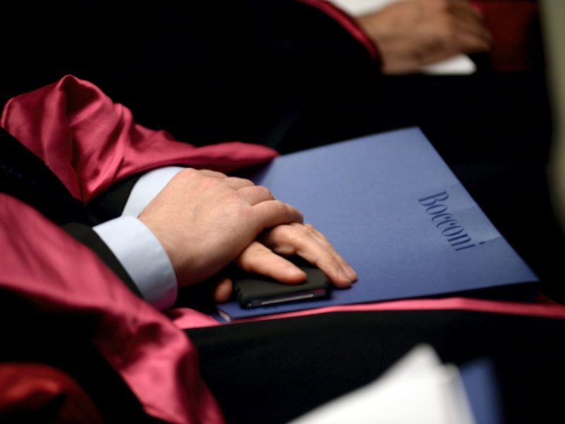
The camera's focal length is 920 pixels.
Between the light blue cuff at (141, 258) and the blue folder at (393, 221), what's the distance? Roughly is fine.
around 9 inches
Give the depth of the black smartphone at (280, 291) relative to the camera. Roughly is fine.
around 30 inches
